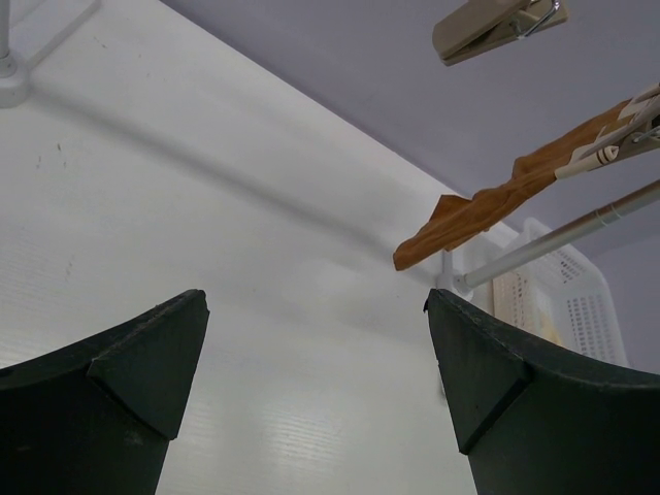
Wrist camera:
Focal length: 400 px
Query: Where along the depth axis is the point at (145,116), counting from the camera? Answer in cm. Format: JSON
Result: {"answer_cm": 46.7}
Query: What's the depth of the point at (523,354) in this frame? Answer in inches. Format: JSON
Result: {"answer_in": 3.3}
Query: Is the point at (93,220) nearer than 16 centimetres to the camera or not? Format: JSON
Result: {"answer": false}
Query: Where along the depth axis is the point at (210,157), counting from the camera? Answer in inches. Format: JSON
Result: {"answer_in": 19.5}
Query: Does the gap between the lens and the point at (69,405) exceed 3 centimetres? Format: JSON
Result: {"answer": true}
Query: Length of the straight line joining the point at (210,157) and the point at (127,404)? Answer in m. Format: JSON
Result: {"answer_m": 0.443}
